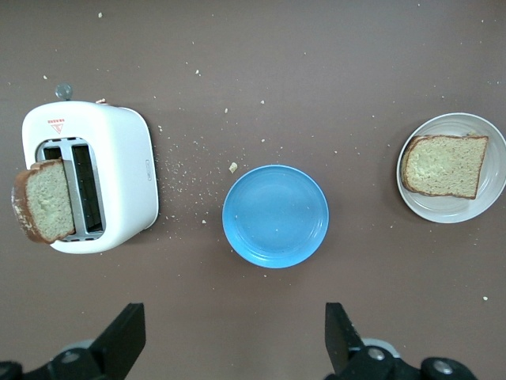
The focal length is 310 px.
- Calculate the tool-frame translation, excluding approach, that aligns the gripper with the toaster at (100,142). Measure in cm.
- Go 20.6 cm to the left and 11.0 cm up.
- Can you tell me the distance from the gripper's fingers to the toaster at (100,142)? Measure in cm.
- About 35.9 cm from the toaster at (100,142).
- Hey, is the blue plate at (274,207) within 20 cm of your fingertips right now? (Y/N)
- N
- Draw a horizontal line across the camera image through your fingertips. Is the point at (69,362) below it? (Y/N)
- Y.
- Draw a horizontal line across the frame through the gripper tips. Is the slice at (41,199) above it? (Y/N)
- Y.
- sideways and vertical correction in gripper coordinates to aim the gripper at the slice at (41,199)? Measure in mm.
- To line the gripper up with the slice at (41,199) in its own frame, it should move 267 mm to the left and 34 mm up.
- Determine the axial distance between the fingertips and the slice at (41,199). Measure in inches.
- 9.1 in.
